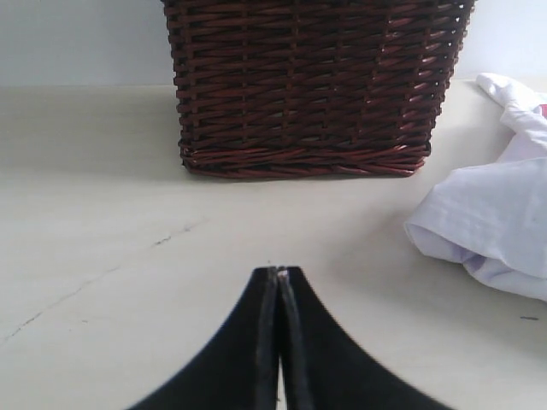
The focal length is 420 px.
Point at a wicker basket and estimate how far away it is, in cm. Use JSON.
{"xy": [307, 85], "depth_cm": 40.0}
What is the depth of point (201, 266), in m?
0.350
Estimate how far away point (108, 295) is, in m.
0.322
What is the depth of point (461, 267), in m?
0.366
